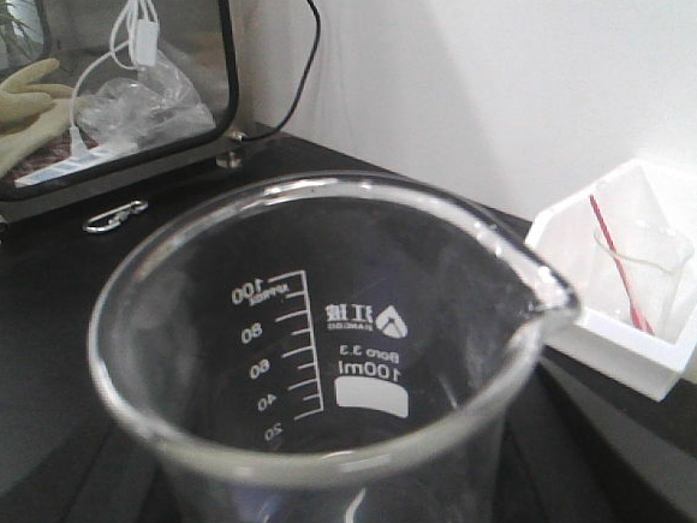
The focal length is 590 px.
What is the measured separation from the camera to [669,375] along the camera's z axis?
0.484 meters

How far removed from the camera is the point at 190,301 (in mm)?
110

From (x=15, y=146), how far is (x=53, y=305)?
33.3cm

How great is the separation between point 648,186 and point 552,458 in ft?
2.166

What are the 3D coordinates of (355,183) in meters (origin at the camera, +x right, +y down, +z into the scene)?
(0.001, -0.016, 0.122)

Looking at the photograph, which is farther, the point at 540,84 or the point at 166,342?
the point at 540,84

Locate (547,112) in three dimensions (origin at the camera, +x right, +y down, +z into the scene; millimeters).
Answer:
(245, -184, 734)

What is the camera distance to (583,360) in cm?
54.2

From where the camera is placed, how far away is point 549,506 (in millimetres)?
77

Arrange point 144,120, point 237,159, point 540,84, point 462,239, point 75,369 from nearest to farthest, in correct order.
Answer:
point 462,239
point 75,369
point 540,84
point 144,120
point 237,159

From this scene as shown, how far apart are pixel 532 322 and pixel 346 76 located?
2.962 feet

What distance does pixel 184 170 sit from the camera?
35.69 inches

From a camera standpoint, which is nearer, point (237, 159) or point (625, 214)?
point (625, 214)

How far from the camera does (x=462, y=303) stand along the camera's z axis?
0.372ft

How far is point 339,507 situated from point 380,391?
5.5cm

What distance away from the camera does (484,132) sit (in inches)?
31.81

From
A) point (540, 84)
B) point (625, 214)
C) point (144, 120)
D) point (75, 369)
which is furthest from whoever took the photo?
point (144, 120)

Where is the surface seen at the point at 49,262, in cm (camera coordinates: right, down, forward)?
(-36.1, 0.1, 71.8)

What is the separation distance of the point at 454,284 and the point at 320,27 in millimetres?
880

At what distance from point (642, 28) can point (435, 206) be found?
0.629m

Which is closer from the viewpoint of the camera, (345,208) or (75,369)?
(345,208)

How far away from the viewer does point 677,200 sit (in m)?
0.651

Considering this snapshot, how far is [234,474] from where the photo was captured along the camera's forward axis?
75mm
